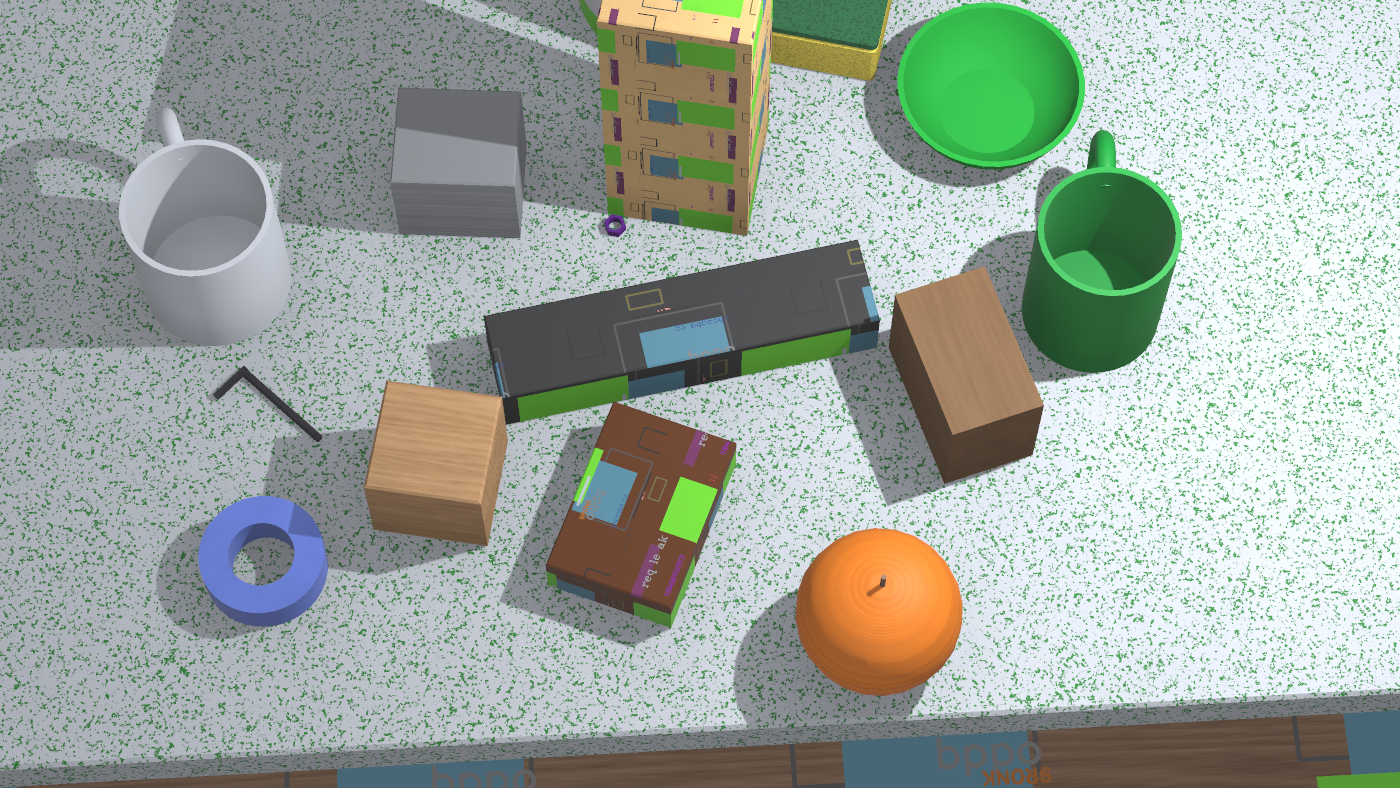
Prompt: What depth would a depth sensor at the camera report for the mug @ (203, 229) in m?
Response: Roughly 1.69 meters

Prompt: What depth would a depth sensor at the camera report for point (254, 44) in m?
Response: Roughly 1.74 meters

Prompt: What depth would a depth sensor at the camera report for the nut @ (612, 220) in m?
Response: Roughly 1.69 meters

